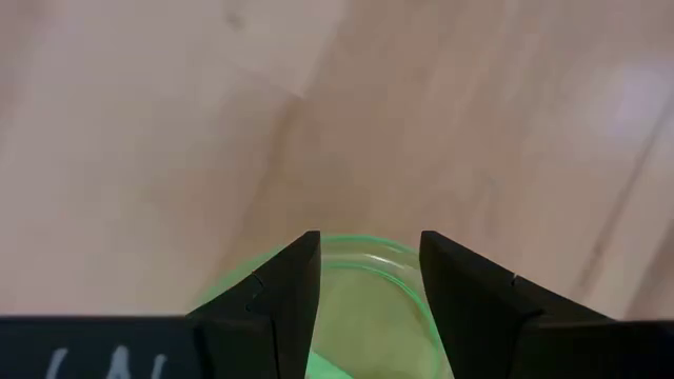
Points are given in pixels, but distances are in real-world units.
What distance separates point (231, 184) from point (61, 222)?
0.218ft

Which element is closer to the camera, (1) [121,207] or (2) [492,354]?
(2) [492,354]

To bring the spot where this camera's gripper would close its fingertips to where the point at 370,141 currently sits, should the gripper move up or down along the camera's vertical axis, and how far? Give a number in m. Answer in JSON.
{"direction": "up", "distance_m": 0.043}

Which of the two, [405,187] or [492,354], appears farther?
[405,187]

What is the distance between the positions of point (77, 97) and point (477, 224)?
18.9cm

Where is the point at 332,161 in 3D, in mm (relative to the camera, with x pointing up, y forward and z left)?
(14, 157, 3)

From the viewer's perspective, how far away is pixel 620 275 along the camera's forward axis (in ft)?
0.696

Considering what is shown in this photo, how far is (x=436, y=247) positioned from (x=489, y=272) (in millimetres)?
17

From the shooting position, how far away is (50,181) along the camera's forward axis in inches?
5.14

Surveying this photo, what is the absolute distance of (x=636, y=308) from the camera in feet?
0.721

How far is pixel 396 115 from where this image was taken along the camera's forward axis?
0.530 ft

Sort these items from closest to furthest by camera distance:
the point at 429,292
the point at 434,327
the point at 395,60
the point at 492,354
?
1. the point at 492,354
2. the point at 429,292
3. the point at 395,60
4. the point at 434,327

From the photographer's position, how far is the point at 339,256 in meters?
0.164

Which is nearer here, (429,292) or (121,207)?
(429,292)

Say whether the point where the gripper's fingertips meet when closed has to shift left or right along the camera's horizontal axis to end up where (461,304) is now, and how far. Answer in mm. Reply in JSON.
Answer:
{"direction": "right", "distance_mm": 18}

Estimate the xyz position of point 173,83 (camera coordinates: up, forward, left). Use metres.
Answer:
(0.044, 0.137, 0.067)

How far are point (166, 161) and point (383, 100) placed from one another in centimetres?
9.9

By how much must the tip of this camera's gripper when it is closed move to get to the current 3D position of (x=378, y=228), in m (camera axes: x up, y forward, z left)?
(0.001, 0.058, -0.009)

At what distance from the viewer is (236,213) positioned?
0.150 meters

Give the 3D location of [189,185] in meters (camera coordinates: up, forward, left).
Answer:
(0.003, 0.143, 0.063)

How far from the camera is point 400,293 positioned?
17.5 cm

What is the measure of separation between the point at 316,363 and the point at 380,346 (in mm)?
34

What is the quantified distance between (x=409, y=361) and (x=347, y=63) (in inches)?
6.11

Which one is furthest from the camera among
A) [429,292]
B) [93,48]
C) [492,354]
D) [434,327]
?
[434,327]

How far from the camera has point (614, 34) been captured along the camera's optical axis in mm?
186

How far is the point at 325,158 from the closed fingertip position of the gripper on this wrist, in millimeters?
60

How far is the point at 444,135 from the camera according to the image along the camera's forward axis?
169 mm
